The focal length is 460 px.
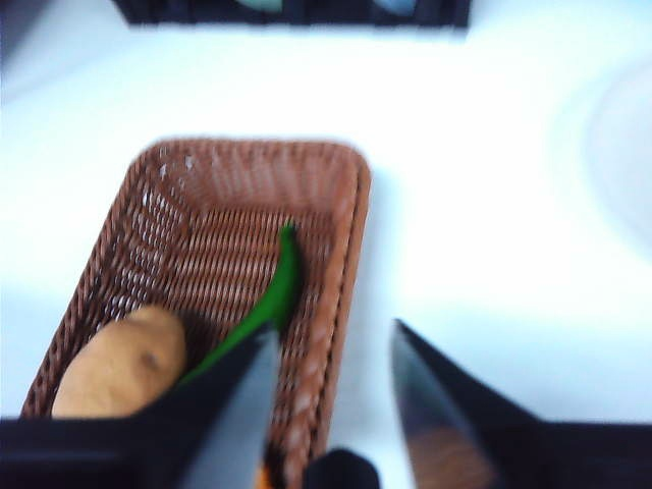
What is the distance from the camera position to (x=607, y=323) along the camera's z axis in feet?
1.04

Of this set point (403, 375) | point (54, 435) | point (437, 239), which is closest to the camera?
point (54, 435)

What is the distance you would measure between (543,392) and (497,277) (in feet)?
0.28

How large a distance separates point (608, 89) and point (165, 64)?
0.47 metres

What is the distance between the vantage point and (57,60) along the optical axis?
0.58m

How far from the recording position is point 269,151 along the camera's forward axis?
1.167 ft

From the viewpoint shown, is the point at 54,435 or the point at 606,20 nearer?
the point at 54,435

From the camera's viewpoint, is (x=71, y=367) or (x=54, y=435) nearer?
(x=54, y=435)

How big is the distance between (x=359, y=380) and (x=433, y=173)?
1.083ft

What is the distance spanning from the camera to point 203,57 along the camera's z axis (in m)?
0.53

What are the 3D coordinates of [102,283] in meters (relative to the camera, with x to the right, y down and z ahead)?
(-0.168, 0.030, 0.335)

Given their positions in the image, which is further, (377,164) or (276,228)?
(377,164)

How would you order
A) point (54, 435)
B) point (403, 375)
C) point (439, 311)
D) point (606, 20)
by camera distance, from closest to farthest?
point (54, 435) < point (403, 375) < point (439, 311) < point (606, 20)

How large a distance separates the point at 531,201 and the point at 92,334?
34.9cm

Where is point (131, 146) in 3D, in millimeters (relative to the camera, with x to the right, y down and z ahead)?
(-212, -102, 483)

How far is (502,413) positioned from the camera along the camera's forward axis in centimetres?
7.0

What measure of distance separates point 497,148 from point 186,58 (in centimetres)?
36.7

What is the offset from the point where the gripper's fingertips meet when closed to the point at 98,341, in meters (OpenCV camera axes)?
(-0.146, 0.031, 0.160)

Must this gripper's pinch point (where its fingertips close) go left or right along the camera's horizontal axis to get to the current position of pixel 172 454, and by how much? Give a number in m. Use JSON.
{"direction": "left", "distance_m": 0.019}

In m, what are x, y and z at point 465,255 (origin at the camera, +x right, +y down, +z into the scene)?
(0.103, 0.010, 0.361)

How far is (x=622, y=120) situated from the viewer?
380 millimetres

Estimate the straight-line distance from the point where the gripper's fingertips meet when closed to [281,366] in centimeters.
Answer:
21.8

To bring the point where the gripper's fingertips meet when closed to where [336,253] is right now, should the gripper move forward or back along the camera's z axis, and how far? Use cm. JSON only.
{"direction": "forward", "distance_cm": 18.5}

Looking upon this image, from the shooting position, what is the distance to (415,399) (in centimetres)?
8.7

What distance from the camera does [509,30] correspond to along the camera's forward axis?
473mm

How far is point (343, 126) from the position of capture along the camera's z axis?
448mm

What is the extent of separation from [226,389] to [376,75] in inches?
17.54
